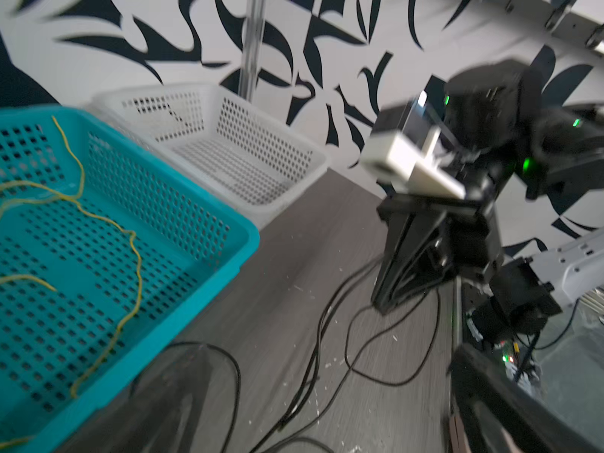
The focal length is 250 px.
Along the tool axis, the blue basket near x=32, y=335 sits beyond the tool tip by 11.4 cm.
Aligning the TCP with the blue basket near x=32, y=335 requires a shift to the left.
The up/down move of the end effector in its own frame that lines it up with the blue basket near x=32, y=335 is 12.4 cm down.
